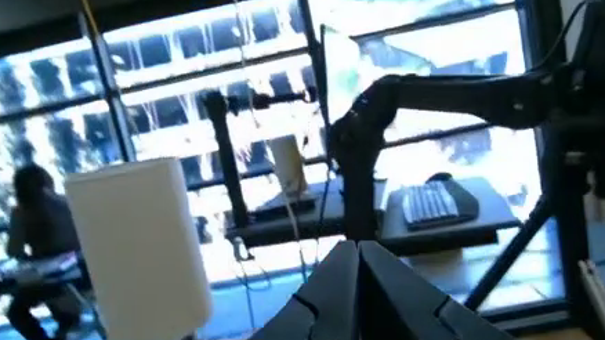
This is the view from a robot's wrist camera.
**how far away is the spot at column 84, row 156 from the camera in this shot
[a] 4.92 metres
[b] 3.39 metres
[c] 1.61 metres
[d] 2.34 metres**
[b]

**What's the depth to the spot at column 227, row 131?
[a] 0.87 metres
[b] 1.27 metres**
[b]

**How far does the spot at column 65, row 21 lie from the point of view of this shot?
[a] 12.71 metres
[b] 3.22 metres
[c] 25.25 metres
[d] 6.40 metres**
[b]

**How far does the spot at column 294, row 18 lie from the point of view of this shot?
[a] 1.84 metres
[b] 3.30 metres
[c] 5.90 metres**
[b]

